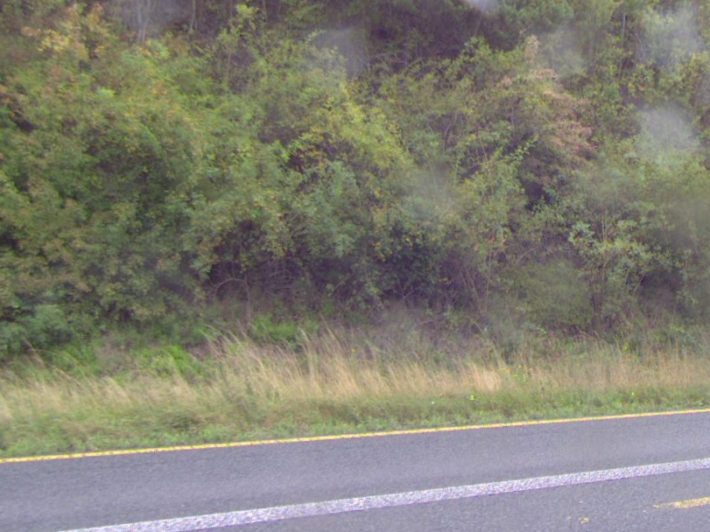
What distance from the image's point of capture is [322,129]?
597 inches

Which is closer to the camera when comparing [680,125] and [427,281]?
[427,281]

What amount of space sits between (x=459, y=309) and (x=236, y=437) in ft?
21.3

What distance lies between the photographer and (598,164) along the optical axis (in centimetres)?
1704

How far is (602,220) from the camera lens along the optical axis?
51.6 feet

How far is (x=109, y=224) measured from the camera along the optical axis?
11880mm

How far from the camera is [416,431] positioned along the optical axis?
9284mm

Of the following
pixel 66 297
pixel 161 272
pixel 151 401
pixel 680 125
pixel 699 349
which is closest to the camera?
pixel 151 401

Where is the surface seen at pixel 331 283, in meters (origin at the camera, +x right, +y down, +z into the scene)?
(-0.35, 0.27, 14.20)

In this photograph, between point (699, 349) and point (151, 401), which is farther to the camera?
point (699, 349)

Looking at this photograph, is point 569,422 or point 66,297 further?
point 66,297

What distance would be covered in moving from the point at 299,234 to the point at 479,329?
335cm

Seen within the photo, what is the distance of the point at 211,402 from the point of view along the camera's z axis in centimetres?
949

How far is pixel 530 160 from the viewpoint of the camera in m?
16.6

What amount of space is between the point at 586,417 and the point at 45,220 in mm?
7244

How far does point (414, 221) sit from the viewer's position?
13299mm

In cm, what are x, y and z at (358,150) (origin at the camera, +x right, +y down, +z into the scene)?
(8, -170, 1336)

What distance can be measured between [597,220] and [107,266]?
347 inches

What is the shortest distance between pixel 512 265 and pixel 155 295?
6130 mm

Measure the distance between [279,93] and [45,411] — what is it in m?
7.36

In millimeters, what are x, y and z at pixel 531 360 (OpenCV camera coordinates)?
(2904, 1503, 13868)

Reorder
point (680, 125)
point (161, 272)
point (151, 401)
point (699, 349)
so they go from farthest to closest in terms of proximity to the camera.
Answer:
point (680, 125) → point (699, 349) → point (161, 272) → point (151, 401)

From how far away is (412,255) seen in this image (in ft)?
45.5
